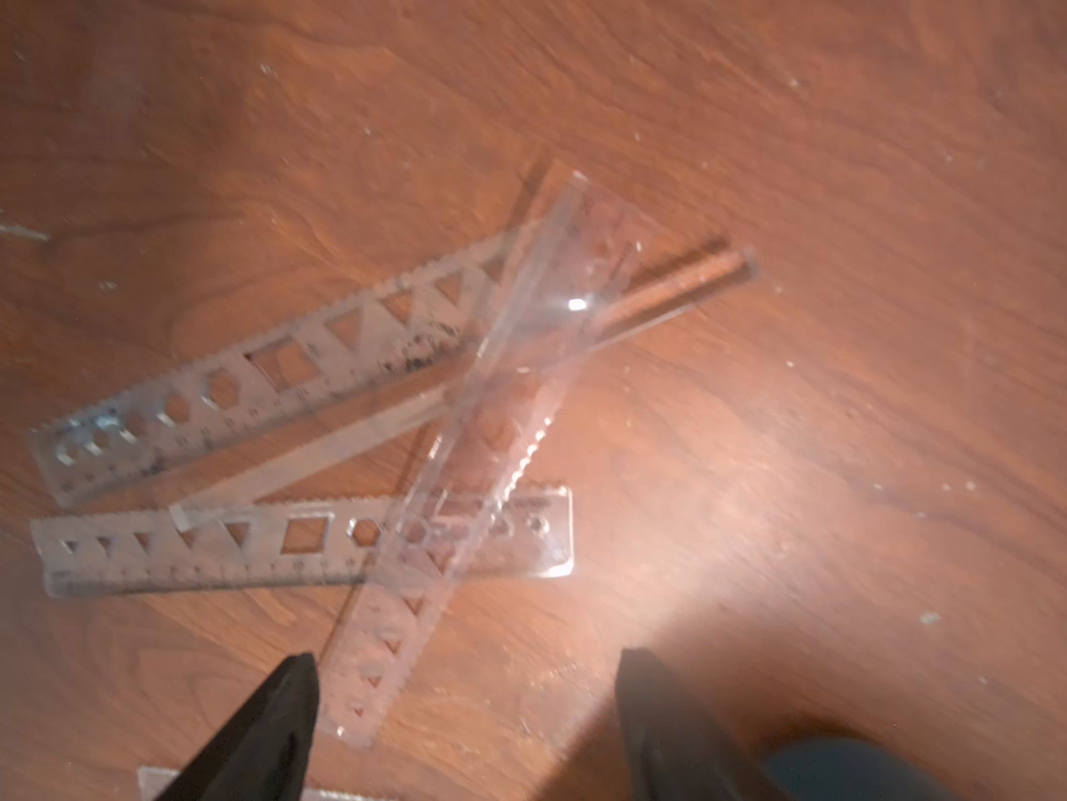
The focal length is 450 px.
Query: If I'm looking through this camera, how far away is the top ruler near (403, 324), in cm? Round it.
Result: 16 cm
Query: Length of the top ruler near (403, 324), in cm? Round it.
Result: 19 cm
